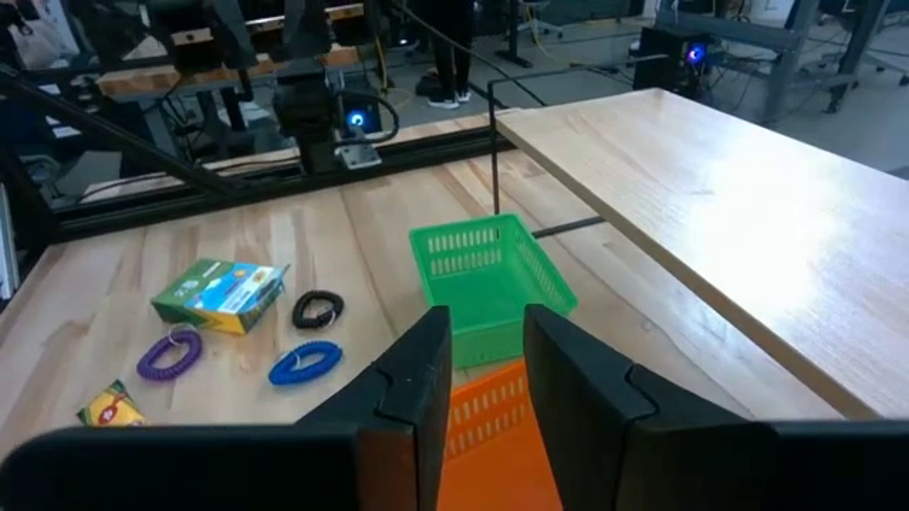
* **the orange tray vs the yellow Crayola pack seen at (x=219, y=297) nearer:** orange tray
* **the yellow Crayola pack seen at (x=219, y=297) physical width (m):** 0.105
